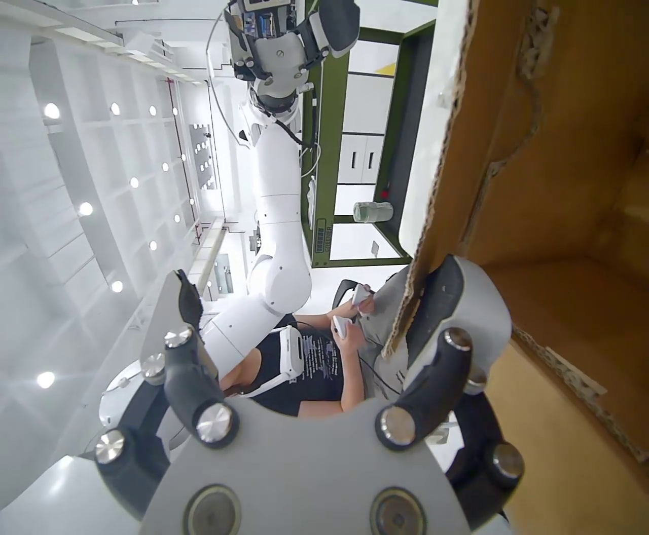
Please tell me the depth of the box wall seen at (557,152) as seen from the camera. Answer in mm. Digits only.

165

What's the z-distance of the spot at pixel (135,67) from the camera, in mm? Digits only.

4879

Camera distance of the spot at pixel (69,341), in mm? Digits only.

3730

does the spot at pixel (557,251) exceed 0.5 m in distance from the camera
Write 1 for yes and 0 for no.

0

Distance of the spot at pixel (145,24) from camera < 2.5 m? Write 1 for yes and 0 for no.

0

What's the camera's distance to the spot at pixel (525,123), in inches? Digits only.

5.9

